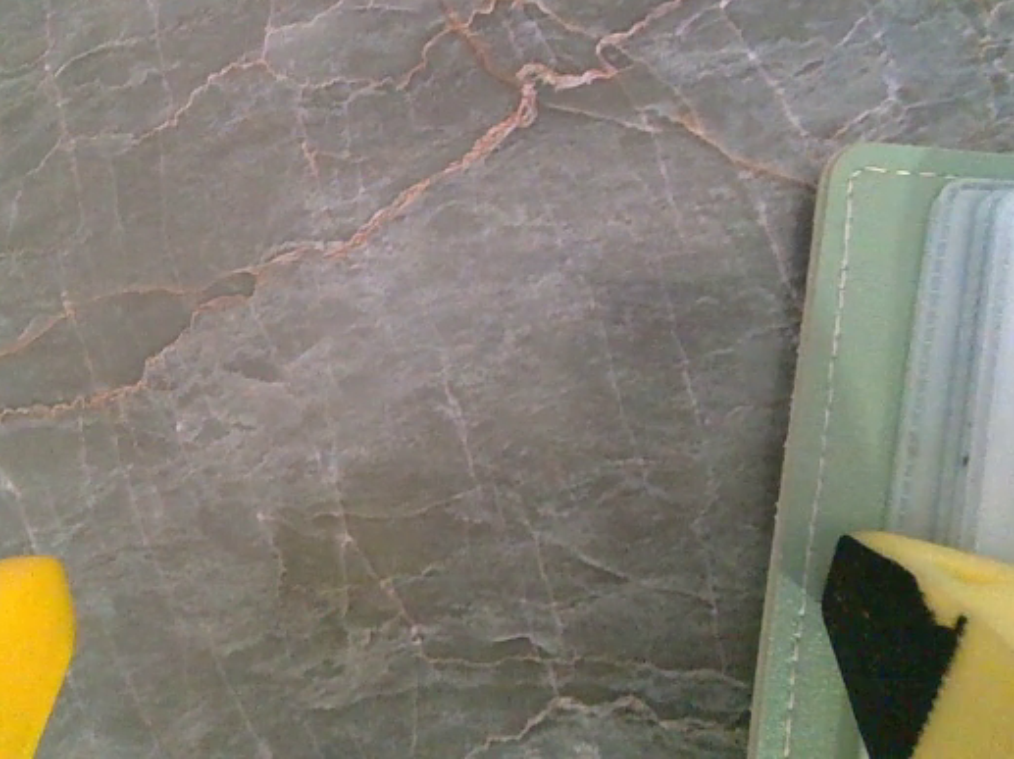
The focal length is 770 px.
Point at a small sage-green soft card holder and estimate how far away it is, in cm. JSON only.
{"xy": [879, 191], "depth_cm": 10.3}
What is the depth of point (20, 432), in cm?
13.7
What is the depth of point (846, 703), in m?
0.099
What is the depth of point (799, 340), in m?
0.104
